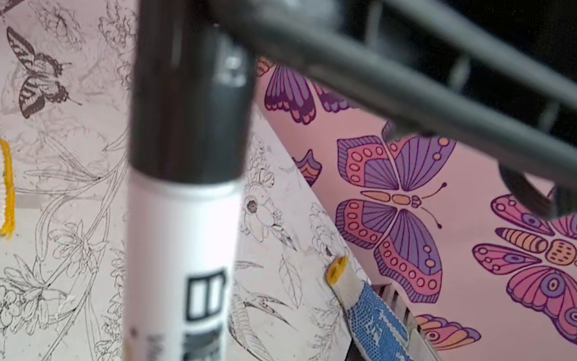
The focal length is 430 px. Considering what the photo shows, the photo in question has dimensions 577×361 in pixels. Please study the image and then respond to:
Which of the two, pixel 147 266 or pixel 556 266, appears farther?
pixel 556 266

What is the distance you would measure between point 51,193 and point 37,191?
0.012 metres

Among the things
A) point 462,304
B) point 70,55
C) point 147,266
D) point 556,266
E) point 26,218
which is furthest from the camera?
point 462,304

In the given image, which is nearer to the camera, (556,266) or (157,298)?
(157,298)

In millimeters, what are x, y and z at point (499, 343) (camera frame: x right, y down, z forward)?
(286, 220, 735)

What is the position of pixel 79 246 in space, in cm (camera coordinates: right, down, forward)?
(-16.0, 4.7, 30.5)

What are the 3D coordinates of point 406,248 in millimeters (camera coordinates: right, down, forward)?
(164, 97, 731)

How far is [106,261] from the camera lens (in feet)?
1.050

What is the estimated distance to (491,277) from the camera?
0.710 m

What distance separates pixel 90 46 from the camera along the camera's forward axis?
42.2cm

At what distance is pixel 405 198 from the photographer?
2.325 ft

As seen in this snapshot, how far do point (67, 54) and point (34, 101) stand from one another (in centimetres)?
8.0

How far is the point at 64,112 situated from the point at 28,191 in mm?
92

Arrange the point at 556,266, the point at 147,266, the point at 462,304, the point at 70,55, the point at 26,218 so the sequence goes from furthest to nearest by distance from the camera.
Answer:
the point at 462,304 > the point at 556,266 > the point at 70,55 > the point at 26,218 > the point at 147,266

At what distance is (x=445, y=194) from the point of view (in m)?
0.693

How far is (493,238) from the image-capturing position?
0.694m

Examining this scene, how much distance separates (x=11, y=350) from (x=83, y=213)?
0.117 metres

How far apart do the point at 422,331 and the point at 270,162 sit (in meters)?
0.357

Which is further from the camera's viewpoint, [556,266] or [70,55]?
[556,266]

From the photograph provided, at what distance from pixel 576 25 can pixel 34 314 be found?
0.289 meters

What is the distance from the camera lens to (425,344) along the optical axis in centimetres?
73.0

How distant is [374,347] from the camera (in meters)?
0.592

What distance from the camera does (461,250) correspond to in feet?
2.331
